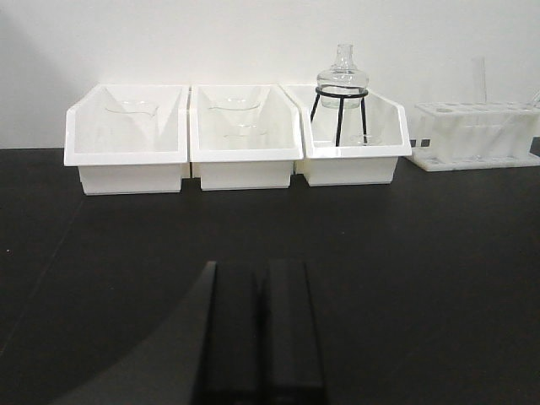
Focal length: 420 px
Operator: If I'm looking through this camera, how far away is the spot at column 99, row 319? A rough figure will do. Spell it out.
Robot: Thirty-five centimetres
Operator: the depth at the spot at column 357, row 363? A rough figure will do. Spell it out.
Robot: Seven centimetres
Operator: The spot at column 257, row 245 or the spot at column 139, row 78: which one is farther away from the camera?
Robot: The spot at column 139, row 78
